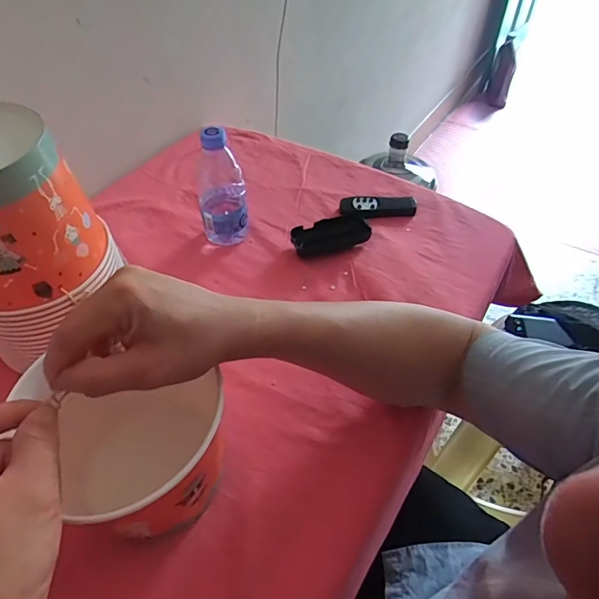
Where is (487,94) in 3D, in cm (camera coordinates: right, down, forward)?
(93.3, -101.7, 228.9)

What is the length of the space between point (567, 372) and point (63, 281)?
1.462 feet

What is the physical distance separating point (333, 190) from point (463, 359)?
0.39 meters

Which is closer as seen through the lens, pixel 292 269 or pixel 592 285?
pixel 292 269

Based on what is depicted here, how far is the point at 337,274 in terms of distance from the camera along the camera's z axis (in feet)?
2.02

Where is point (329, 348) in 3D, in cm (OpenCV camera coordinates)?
(2.5, 4.2, 39.1)

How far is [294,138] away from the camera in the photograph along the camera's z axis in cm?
240.4

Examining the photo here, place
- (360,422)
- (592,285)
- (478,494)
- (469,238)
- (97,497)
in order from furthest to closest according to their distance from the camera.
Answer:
(592,285) → (478,494) → (469,238) → (360,422) → (97,497)

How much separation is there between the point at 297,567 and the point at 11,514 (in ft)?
0.90

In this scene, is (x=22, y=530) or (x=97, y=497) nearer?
(x=22, y=530)

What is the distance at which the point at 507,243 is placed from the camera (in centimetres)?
66.8

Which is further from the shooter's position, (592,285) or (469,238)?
(592,285)

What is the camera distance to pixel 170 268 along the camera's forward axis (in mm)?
620

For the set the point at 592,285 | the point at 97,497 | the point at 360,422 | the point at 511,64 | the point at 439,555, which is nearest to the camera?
the point at 97,497

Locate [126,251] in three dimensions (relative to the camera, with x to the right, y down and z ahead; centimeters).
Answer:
(-23.8, -6.6, 63.6)

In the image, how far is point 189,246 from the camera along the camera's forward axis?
2.142 ft

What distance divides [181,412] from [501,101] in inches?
96.75

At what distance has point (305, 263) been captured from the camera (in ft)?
2.09

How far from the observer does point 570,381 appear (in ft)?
1.12

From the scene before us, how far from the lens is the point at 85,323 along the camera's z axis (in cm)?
30.1

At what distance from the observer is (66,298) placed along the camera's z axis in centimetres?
44.9

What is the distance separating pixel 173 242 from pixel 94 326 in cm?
36.7

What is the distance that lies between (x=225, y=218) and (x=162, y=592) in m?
0.42
